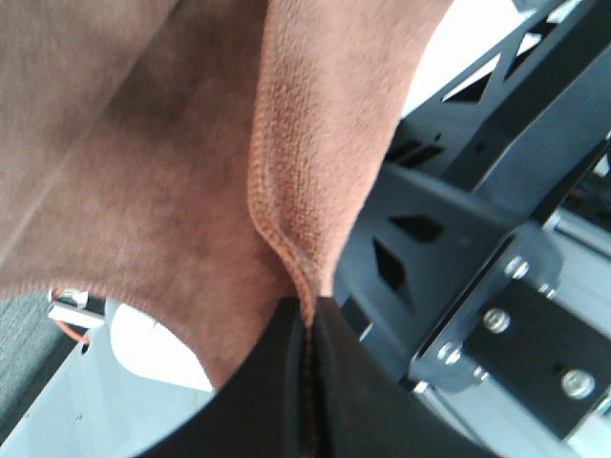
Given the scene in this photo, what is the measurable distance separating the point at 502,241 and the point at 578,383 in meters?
0.065

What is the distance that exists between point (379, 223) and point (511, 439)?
159 millimetres

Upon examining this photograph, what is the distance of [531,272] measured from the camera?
0.229 m

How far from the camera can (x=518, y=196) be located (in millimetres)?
297

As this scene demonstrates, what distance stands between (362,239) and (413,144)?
0.095m

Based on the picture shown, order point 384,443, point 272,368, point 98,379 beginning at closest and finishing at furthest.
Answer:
point 384,443
point 272,368
point 98,379

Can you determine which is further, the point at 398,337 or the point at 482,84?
the point at 482,84

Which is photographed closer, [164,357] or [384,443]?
[384,443]

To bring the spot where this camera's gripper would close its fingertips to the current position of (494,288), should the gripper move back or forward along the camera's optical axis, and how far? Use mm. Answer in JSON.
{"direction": "forward", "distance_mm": 104}

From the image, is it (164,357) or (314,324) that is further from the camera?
(164,357)

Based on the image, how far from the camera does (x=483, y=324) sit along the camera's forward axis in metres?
0.227

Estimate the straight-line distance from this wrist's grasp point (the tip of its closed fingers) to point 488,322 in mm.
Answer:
136

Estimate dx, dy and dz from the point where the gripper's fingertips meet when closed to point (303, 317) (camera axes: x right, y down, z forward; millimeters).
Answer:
(0, -8, -17)

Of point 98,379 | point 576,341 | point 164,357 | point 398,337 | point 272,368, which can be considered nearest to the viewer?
point 272,368

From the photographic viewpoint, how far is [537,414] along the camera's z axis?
195 mm

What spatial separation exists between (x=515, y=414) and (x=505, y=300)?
11.9cm

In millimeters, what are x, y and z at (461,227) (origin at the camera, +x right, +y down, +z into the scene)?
(83, 10, 250)

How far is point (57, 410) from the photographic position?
85.6cm

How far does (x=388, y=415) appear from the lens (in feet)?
0.227

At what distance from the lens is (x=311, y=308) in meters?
0.108

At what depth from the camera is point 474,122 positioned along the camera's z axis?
307 mm

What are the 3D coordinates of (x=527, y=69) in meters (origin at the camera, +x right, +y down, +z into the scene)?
(0.128, -0.080, 0.272)

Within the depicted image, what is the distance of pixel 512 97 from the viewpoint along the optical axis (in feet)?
0.913

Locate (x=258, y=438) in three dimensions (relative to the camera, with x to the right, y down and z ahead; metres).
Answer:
(-0.006, 0.030, 0.062)

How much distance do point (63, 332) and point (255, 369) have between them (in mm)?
995

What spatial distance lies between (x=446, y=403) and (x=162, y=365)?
268mm

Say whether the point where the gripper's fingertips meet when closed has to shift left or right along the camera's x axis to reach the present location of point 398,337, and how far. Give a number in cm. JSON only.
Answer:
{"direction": "right", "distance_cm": 4.9}
